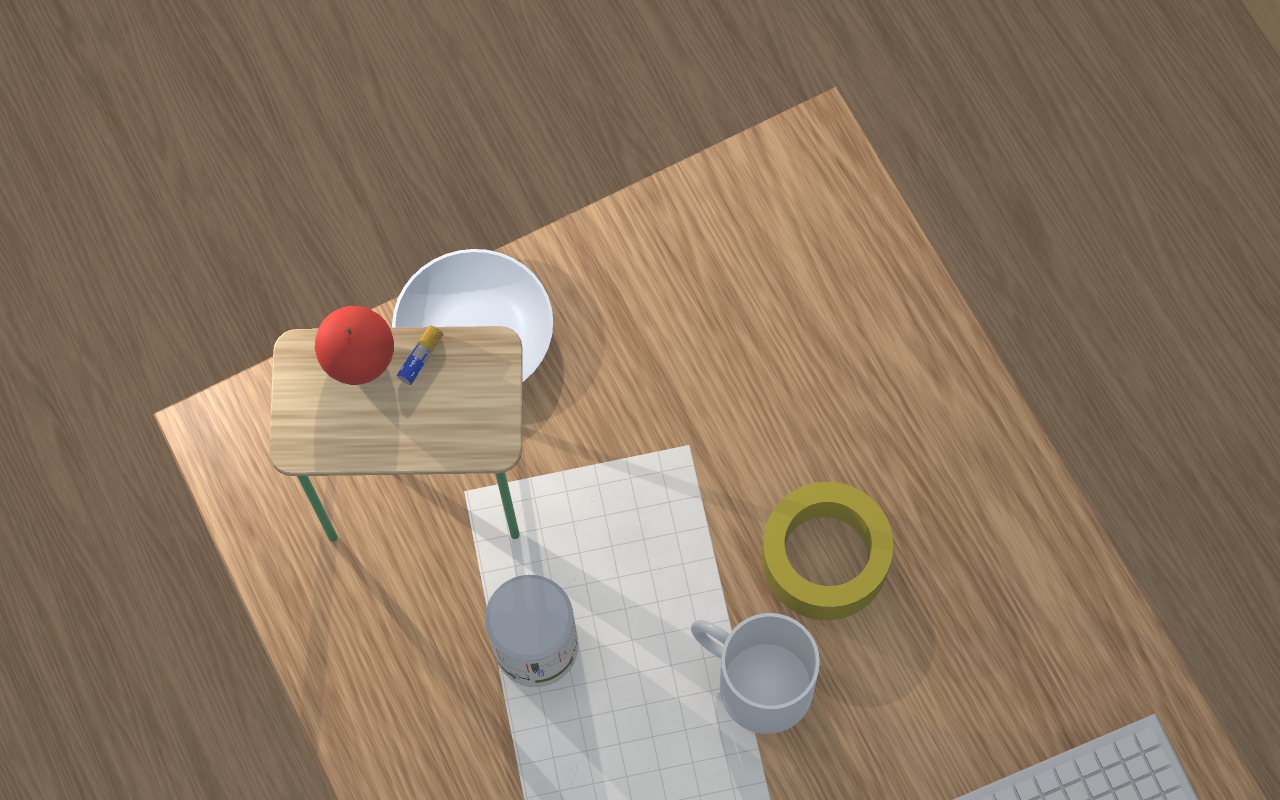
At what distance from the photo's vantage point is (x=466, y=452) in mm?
1965

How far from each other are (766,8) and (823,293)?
123.4 cm

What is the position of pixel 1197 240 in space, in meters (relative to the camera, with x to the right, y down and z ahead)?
(0.747, -0.214, 3.277)

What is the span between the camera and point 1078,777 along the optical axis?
2085 mm

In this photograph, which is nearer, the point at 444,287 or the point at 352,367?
the point at 352,367

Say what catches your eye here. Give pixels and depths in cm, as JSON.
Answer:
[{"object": "can", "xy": [532, 630], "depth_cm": 204.0}]

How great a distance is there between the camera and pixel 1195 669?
3087mm

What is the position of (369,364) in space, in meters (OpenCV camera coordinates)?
(-0.215, -0.028, 1.943)

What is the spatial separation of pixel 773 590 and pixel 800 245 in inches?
13.12

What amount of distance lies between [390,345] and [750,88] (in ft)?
4.922

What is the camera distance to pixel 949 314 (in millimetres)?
2243

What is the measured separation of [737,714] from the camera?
2089 millimetres

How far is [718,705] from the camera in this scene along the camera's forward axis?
2.128m

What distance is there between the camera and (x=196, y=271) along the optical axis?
129.47 inches

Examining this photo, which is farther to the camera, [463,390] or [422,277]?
[422,277]

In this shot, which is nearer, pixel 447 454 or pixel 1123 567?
pixel 447 454

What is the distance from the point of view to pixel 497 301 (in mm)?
2251

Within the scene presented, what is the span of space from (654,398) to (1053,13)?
1403 millimetres
